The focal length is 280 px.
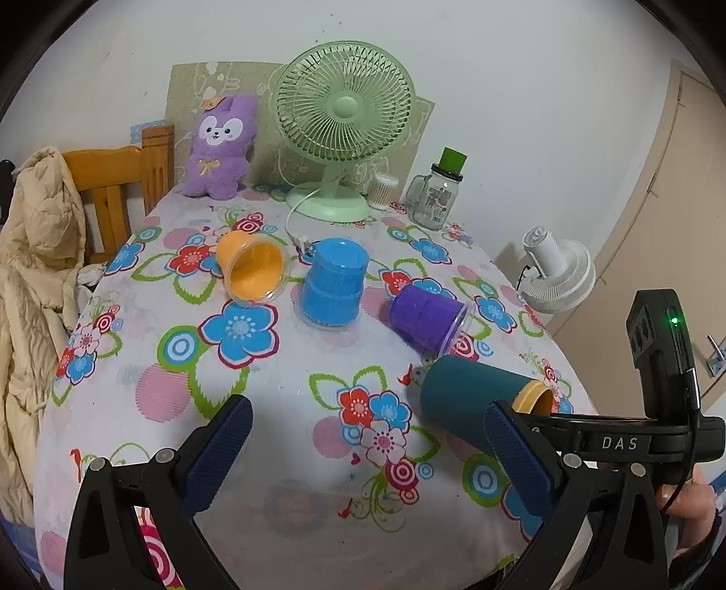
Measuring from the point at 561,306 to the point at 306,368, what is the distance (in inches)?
31.32

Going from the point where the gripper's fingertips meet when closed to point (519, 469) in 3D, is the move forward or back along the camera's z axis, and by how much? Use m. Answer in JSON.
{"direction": "back", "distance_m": 0.057}

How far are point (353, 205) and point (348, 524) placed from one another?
51.8cm

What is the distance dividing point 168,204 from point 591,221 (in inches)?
57.50

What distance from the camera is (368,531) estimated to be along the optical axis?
16.3 centimetres

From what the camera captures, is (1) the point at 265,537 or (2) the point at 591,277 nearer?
(1) the point at 265,537

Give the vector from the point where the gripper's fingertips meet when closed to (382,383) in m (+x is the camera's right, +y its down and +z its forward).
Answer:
(0.017, 0.031, 0.138)

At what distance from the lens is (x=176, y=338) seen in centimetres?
23.2

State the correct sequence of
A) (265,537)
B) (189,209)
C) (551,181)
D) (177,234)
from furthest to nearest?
(551,181) → (189,209) → (177,234) → (265,537)

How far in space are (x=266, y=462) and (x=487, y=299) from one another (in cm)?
41.1

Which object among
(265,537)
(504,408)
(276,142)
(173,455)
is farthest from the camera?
(276,142)

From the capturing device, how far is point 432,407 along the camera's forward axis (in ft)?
0.747

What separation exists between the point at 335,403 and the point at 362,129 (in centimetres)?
37.7

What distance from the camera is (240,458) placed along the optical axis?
178 millimetres

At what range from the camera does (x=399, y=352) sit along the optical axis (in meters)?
0.305

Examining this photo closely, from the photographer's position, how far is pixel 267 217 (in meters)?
0.448

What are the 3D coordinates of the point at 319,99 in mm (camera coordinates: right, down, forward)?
(-66, -309, 306)

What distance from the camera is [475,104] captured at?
0.510 m

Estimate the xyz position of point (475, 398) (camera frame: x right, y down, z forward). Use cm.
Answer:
(8.3, 6.2, 19.5)

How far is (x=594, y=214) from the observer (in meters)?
0.845

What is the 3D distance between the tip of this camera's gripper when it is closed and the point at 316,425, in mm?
112

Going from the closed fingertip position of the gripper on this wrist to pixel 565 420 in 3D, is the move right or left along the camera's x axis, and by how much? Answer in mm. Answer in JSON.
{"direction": "right", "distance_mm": 110}

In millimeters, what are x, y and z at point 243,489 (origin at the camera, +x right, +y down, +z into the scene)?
(-89, 127, 161)

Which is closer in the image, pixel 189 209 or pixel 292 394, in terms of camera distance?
pixel 292 394

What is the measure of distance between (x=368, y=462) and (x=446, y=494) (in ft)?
0.247

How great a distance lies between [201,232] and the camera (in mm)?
368
